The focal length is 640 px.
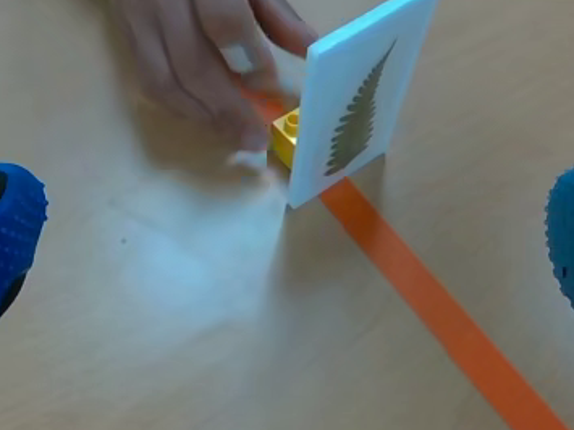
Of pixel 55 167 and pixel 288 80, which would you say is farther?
pixel 288 80

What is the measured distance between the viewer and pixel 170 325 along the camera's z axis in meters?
0.269

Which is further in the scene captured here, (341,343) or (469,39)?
(469,39)

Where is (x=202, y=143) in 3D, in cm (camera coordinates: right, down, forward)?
(-4.2, -3.6, 31.1)

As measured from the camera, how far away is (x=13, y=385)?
0.249 metres

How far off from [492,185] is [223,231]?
0.445 ft

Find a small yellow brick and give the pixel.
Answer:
(287, 134)

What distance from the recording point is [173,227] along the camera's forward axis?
289mm

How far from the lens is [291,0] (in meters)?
0.361

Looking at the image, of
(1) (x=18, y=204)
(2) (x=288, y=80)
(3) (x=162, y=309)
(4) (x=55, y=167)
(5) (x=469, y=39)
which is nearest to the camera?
(1) (x=18, y=204)

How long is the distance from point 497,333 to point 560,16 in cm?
20.8

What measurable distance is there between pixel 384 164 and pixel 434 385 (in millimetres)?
107

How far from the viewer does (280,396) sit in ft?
0.860

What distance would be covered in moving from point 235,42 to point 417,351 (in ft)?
0.519

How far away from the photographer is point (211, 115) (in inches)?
12.03

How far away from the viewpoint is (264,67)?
0.990 ft

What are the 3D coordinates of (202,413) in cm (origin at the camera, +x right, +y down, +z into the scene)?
(-3.3, 7.7, 25.5)

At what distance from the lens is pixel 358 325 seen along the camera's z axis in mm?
280
